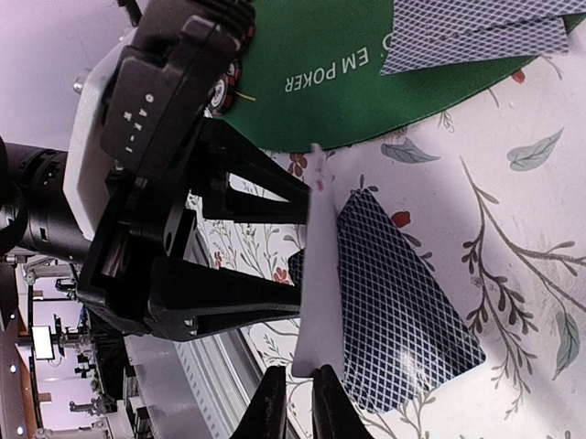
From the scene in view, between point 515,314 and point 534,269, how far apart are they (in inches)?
0.75

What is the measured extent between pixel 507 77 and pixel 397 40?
58mm

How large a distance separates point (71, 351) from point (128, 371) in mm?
3005

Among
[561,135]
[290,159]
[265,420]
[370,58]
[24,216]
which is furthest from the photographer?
[290,159]

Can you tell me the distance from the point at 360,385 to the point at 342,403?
67 millimetres

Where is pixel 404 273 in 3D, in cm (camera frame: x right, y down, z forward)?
(4.7, 2.4, 12.8)

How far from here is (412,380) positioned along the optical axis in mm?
111

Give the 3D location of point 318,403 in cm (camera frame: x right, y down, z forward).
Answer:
(0.6, 4.7, 6.9)

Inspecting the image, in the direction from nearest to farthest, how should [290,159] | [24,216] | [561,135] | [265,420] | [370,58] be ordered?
1. [265,420]
2. [561,135]
3. [24,216]
4. [370,58]
5. [290,159]

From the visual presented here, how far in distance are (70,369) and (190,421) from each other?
11.233 feet

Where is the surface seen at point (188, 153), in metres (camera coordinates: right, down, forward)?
(-0.046, -0.028, 0.127)

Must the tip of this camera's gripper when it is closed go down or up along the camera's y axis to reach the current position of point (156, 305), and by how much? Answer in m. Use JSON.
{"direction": "up", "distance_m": 0.023}

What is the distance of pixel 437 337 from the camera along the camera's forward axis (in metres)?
0.109

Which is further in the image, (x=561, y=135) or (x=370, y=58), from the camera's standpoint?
(x=370, y=58)

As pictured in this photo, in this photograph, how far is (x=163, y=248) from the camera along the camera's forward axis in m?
0.112

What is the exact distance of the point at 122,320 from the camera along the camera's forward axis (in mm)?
105

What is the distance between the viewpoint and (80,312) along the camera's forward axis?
3.066 meters

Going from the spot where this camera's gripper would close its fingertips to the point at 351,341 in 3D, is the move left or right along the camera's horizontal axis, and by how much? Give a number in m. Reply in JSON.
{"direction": "right", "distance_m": 0.024}

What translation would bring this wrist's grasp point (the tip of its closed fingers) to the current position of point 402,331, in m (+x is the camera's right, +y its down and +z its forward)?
(0.044, -0.005, 0.026)

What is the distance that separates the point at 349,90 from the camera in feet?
0.528

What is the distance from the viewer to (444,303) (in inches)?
4.51

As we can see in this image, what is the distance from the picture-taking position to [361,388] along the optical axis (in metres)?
0.124

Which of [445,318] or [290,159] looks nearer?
[445,318]

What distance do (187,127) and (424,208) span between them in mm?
105

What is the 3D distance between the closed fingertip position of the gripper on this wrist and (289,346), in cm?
10.9

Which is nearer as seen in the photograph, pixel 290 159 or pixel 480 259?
pixel 480 259

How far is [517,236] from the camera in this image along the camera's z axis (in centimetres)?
9.8
